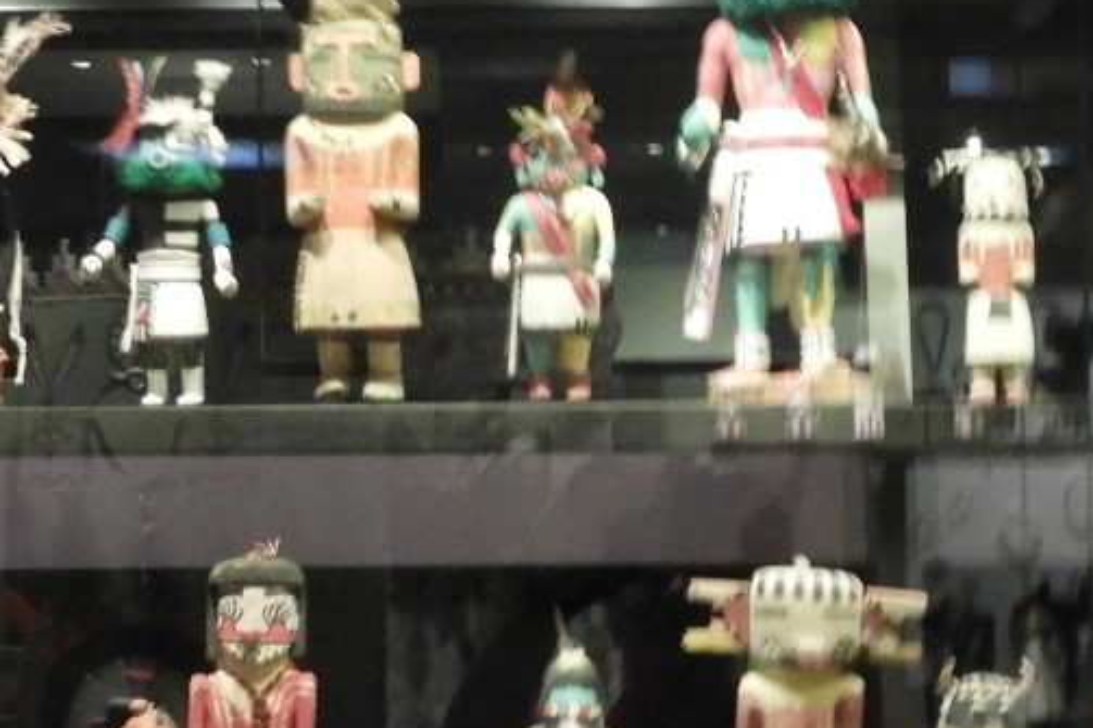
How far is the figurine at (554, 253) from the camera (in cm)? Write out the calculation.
Edge pixels: (566, 114), (527, 399)
Real size ~ 22.0 cm
Size in the image = sqrt((566 - 527)**2 + (399 - 114)**2) = 288 px
Focal length ~ 2170 px
Distance = focal length * real size / size in the image = 2170 * 22.0 / 288 = 165.8 cm
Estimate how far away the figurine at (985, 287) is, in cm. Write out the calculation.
Edge pixels: (983, 140), (975, 408)
Real size ~ 19.9 cm
Size in the image = sqrt((983 - 975)**2 + (408 - 140)**2) = 268 px
Distance = focal length * real size / size in the image = 2170 * 19.9 / 268 = 161.1 cm
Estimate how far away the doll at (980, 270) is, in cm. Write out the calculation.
Edge pixels: (979, 134), (970, 406)
Real size ~ 20.2 cm
Size in the image = sqrt((979 - 970)**2 + (406 - 134)**2) = 272 px
Distance = focal length * real size / size in the image = 2170 * 20.2 / 272 = 161.2 cm
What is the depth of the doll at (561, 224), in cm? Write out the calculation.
Edge pixels: (553, 88), (553, 399)
Real size ~ 23.8 cm
Size in the image = 399 - 88 = 311 px
Distance = focal length * real size / size in the image = 2170 * 23.8 / 311 = 166.1 cm
